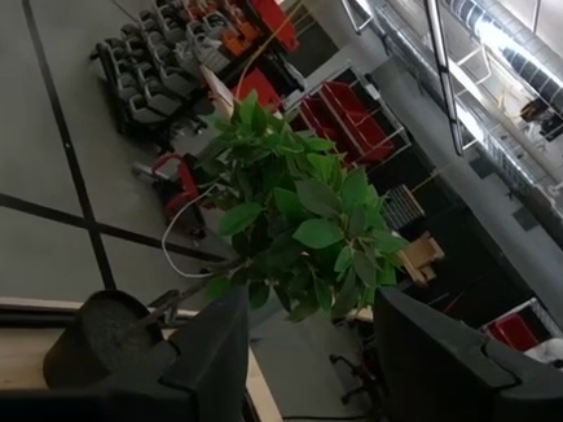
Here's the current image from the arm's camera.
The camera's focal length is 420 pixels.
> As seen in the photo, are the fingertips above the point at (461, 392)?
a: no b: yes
b
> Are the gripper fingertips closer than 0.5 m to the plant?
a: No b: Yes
b
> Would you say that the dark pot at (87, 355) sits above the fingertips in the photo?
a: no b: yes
a
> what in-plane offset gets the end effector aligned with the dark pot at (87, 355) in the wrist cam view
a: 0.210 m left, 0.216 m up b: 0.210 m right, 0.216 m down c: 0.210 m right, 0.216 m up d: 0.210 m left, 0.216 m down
d
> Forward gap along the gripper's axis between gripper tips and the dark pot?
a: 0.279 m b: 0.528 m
a
